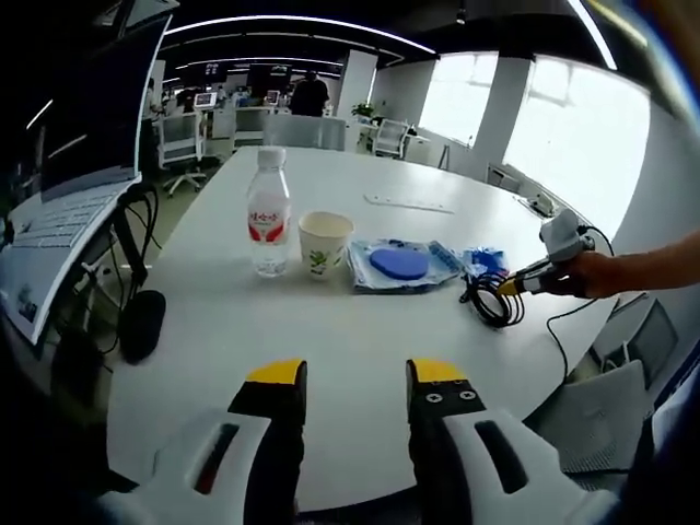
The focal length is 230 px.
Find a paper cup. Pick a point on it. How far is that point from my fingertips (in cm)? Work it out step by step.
Where the fingertips would meet: at (352, 349), depth ≈ 12.4 cm
Paper cup: at (322, 263), depth ≈ 30.4 cm
Ahead = object depth − fingertip depth = 30.4 − 12.4 = 18.0 cm
Right of the fingertips ≈ -4.4 cm
Down from the fingertips ≈ -4.7 cm
Distance = √(ahead² + right² + down²) = √(18.0² + (-4.4)² + (-4.7)²) = 19.1 cm
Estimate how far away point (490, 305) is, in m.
0.360
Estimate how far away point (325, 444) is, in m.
0.159
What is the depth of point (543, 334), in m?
0.321
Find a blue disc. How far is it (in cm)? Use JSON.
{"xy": [401, 265], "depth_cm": 37.9}
